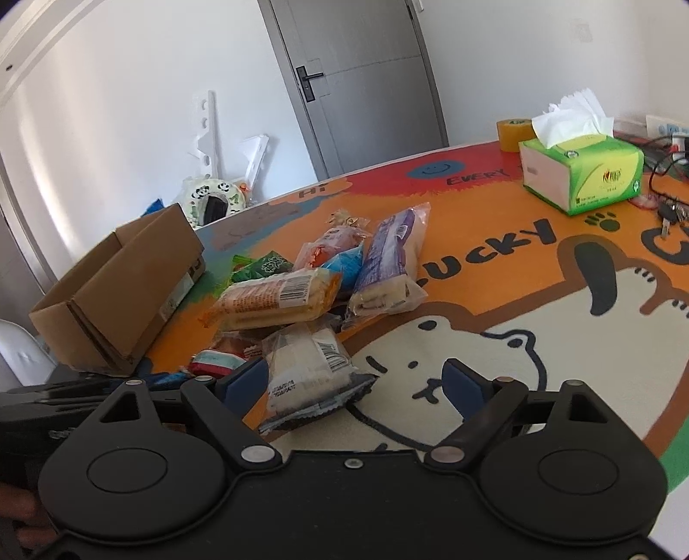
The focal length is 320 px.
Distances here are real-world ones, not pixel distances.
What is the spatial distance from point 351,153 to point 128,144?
148.9 centimetres

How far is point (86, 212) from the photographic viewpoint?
5.990 feet

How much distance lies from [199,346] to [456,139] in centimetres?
183.1

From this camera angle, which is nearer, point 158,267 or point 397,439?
point 397,439

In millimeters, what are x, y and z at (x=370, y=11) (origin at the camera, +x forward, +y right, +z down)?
(1389, 134, -1565)

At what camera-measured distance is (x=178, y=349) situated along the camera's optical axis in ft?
0.888

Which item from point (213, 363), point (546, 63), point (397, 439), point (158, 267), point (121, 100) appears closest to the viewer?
point (397, 439)

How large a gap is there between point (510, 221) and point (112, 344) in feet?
1.289

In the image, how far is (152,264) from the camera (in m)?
0.297

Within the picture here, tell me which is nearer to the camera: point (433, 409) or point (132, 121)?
point (433, 409)

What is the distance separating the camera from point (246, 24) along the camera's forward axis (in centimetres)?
136.7

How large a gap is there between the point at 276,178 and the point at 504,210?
1.781 m

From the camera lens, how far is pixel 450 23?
43.02 inches

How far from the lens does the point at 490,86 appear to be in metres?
1.061

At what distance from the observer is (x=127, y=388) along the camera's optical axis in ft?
0.249

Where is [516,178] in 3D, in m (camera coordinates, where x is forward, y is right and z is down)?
(0.365, 0.224, -0.134)

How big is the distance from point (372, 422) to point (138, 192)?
228.7 cm

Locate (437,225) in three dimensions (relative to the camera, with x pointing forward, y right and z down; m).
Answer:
(0.318, 0.094, -0.056)

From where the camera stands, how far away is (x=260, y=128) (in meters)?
1.723

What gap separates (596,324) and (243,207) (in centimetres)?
173.2

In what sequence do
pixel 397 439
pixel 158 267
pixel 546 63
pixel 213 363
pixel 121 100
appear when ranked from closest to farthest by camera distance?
pixel 397 439
pixel 213 363
pixel 158 267
pixel 546 63
pixel 121 100

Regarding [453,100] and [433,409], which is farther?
[453,100]

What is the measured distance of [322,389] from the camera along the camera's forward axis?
0.525ft
